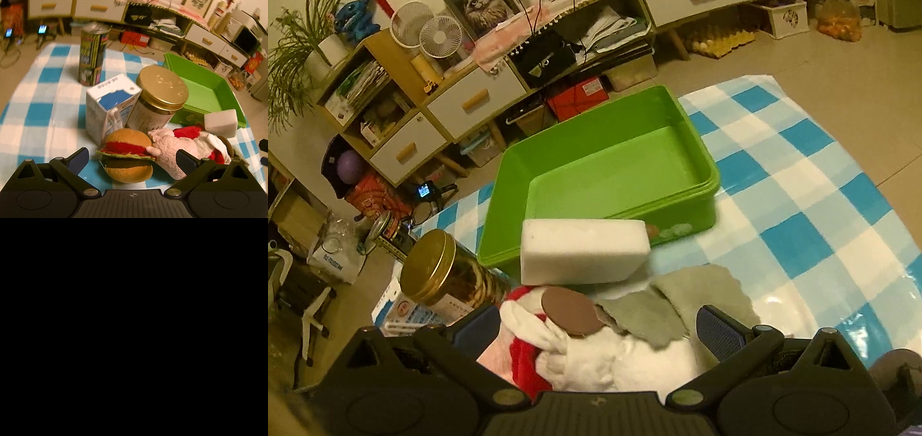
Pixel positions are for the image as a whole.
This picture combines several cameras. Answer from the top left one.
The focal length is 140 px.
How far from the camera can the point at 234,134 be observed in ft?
0.829

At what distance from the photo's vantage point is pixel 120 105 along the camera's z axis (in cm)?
17.1

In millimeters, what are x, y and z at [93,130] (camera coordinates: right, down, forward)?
(-63, 32, 209)

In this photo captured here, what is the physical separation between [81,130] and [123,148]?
0.353ft

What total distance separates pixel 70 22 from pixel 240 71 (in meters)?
1.887

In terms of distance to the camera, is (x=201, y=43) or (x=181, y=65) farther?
(x=201, y=43)

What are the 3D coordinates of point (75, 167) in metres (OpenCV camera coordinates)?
(-0.050, 0.049, 0.105)

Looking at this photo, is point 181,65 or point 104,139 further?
point 181,65

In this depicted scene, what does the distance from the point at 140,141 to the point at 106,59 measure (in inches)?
11.28

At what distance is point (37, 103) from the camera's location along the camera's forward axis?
0.240m

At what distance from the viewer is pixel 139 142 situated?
0.174 m

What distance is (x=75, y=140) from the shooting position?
0.732 ft

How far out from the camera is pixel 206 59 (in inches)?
58.41

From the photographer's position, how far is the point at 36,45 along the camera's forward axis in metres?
0.810

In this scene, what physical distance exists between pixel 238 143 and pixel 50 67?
58.2cm

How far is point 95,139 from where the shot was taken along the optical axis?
224mm

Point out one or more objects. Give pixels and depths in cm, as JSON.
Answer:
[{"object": "pink plush", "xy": [171, 151], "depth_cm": 17.6}, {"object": "gold-lidded jar", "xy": [158, 104], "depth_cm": 19.1}, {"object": "white sponge block", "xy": [221, 122], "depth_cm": 22.8}, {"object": "plush hamburger", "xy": [128, 155], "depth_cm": 16.0}, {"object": "milk carton", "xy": [109, 104], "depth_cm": 16.1}, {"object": "green bin", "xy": [203, 96], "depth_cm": 41.6}]

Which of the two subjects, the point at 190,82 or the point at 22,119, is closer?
the point at 22,119
